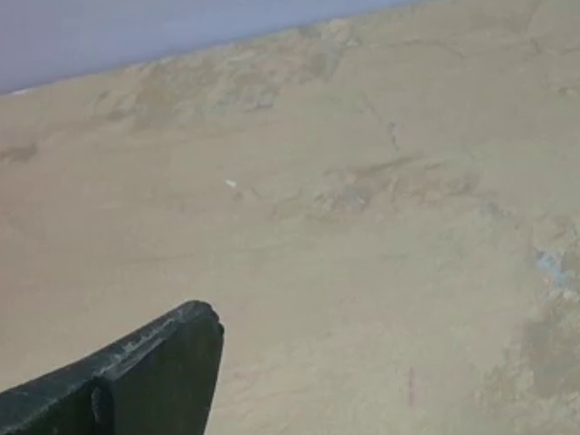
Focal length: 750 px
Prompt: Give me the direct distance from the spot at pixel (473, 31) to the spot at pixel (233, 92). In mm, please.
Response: approximately 153 mm

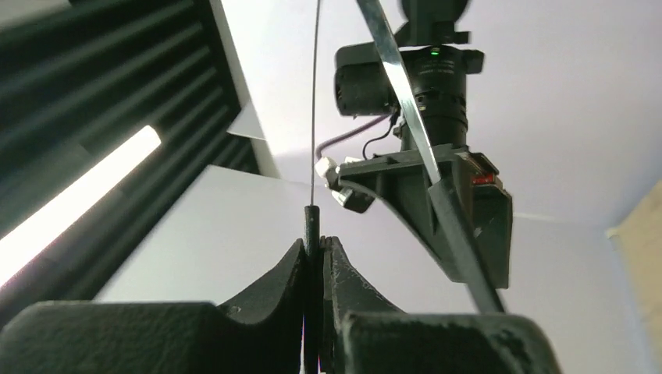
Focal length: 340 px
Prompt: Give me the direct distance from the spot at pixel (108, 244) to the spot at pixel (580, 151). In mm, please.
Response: approximately 1396 mm

